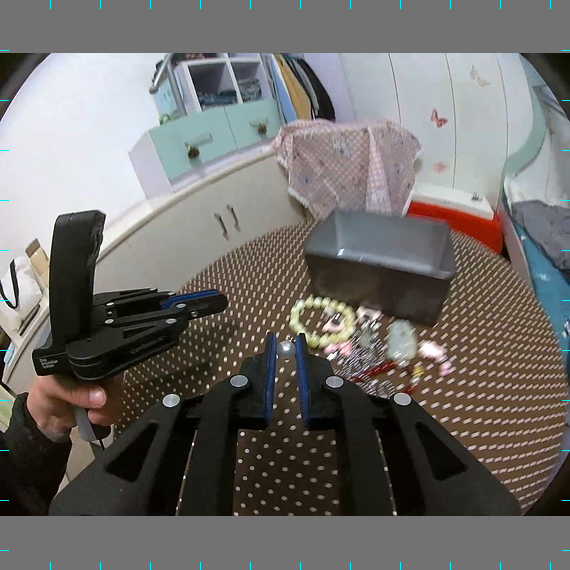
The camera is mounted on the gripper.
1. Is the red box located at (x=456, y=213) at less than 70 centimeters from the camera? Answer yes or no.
No.
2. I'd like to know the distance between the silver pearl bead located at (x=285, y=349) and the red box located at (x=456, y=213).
About 135.4 centimeters.
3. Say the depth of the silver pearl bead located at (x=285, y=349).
About 12.6 centimeters.
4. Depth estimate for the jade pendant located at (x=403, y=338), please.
About 17.9 centimeters.
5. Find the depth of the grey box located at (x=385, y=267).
About 16.8 centimeters.
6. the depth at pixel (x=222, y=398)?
About 6.4 centimeters.
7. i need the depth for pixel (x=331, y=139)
About 79.4 centimeters.
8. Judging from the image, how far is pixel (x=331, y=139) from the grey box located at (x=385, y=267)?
About 89.2 centimeters.
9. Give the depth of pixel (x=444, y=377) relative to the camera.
About 14.3 centimeters.
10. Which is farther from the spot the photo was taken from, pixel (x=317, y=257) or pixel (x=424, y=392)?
Pixel (x=317, y=257).
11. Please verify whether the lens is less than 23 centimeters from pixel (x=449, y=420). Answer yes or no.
Yes.
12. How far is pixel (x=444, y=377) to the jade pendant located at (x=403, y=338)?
About 5.7 centimeters.
